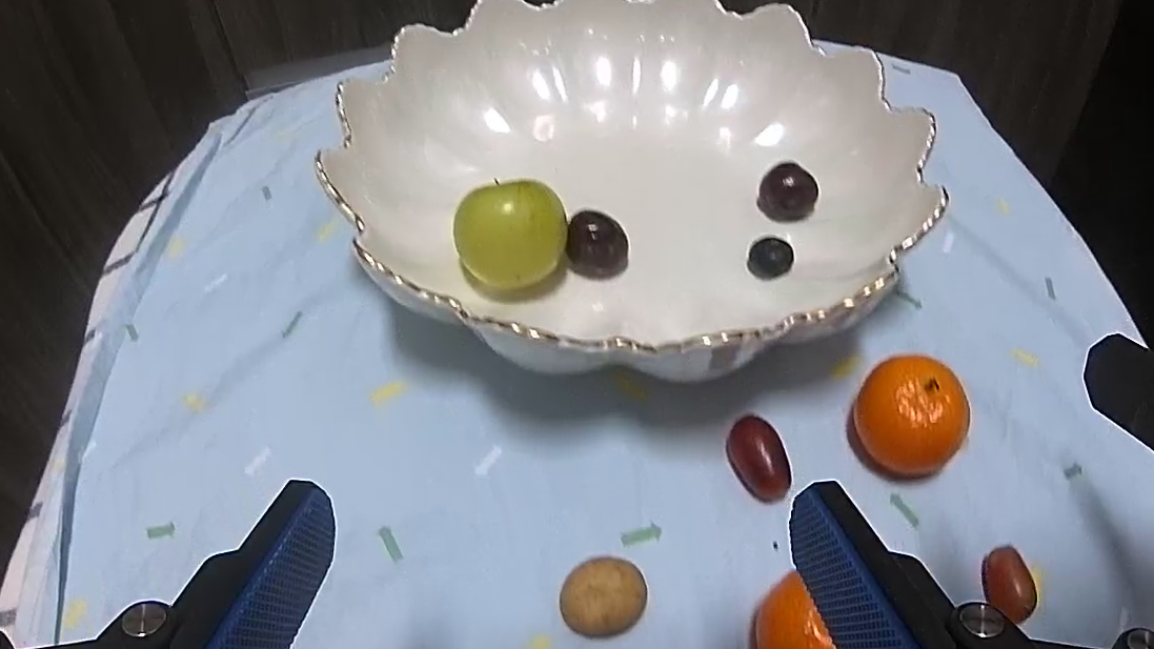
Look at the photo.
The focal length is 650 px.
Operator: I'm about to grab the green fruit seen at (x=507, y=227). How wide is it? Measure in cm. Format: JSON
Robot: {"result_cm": 4.6}
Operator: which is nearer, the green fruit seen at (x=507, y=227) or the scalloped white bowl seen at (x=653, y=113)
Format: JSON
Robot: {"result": "green fruit"}
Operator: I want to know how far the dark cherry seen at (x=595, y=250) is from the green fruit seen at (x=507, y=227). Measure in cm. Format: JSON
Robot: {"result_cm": 4.3}
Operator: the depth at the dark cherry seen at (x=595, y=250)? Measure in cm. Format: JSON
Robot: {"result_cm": 27.8}
